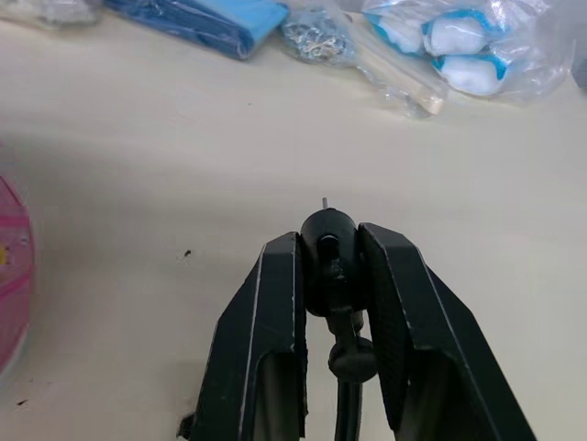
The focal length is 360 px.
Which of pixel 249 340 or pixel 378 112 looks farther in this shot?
pixel 378 112

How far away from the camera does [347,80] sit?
430 mm

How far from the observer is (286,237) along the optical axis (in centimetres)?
9.6

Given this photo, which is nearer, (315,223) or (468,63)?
(315,223)

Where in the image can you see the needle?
[325, 202]

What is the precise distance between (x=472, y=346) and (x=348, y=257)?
34 millimetres

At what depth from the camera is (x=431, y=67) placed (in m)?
0.429

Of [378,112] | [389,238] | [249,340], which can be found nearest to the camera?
[249,340]

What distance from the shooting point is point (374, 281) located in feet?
0.273

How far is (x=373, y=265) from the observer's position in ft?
0.276

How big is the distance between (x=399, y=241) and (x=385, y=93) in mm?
380

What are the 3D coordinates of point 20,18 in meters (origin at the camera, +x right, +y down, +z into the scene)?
(-0.291, -0.213, 0.377)

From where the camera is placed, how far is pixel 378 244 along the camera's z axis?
0.083 m

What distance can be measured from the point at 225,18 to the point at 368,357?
0.414 m

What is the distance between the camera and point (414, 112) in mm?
399

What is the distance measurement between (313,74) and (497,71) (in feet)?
0.697

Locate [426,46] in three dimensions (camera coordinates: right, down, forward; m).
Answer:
(0.162, -0.209, 0.429)

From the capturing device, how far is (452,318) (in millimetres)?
64
